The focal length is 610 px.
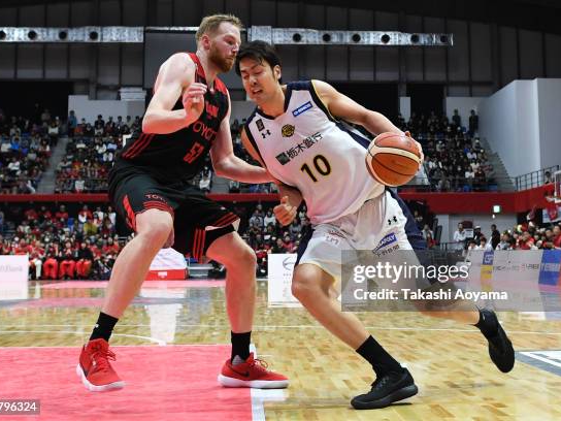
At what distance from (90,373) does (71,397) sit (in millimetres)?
162

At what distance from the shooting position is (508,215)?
25250 millimetres

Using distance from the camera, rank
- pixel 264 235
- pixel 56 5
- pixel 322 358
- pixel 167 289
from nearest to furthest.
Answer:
1. pixel 322 358
2. pixel 167 289
3. pixel 264 235
4. pixel 56 5

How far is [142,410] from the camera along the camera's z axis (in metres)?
2.96

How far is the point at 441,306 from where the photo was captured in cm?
342

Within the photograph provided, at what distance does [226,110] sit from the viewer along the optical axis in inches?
155

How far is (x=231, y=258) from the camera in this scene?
12.2ft

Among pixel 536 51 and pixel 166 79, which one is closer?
pixel 166 79

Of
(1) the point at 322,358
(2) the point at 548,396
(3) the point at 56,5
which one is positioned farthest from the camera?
(3) the point at 56,5

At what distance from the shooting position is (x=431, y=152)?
92.2 feet

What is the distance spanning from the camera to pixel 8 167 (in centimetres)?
2614

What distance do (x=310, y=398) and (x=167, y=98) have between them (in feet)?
5.93

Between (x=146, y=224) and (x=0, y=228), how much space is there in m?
22.2

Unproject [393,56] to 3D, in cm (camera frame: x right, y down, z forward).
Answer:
(593, -810, 3221)

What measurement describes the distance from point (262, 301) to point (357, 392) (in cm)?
715

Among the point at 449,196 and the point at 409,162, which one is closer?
the point at 409,162

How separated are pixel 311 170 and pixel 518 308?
6.67 m

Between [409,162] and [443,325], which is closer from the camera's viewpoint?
[409,162]

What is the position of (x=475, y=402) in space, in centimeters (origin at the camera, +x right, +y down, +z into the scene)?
(98, 96, 307)

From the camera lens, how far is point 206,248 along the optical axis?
3681 mm

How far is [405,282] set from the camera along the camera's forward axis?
12.1ft

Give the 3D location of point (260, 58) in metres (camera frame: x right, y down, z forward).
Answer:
(-0.11, -0.83, 3.35)

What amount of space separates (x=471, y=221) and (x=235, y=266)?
2277 centimetres
